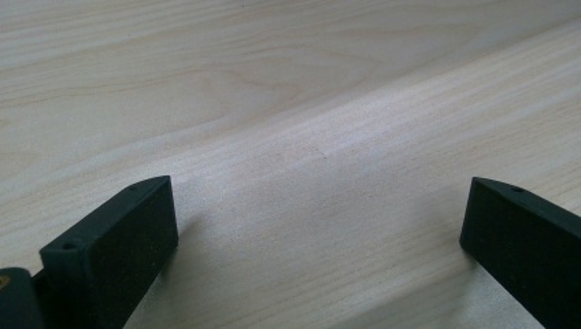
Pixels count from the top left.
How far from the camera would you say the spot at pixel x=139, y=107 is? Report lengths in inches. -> 4.8 in.
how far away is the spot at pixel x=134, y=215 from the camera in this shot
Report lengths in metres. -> 0.065 m.
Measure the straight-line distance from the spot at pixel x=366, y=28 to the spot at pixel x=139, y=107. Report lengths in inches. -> 4.5 in.
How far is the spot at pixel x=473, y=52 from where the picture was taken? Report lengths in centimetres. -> 14.2 cm.
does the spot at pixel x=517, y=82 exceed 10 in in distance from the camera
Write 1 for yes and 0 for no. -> 0
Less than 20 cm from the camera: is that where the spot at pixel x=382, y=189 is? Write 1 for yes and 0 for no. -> 1
